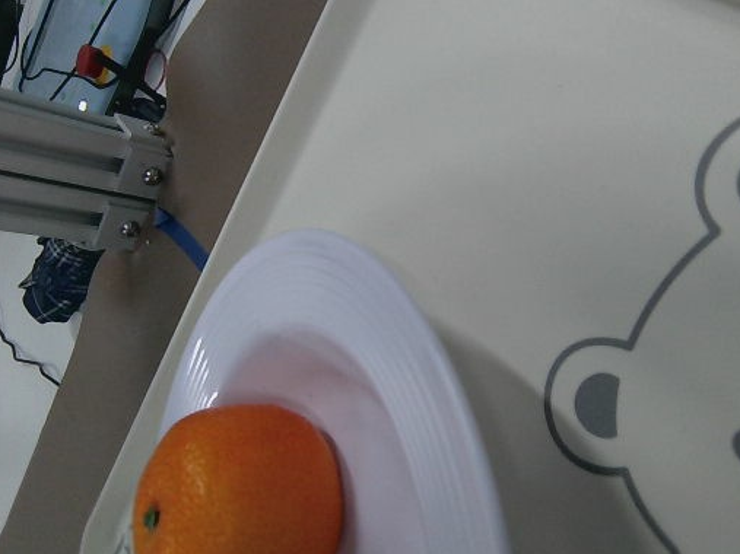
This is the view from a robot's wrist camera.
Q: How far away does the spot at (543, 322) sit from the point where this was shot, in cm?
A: approximately 19.3 cm
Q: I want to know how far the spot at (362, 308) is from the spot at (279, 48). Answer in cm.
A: approximately 16.7 cm
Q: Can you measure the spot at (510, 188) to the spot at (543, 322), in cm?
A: approximately 4.3 cm
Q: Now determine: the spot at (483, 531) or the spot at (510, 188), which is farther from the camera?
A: the spot at (510, 188)
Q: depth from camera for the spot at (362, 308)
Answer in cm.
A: approximately 17.9 cm
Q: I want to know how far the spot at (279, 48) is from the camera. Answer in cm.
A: approximately 30.0 cm
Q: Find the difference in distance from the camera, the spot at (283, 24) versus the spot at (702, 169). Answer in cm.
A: approximately 13.4 cm
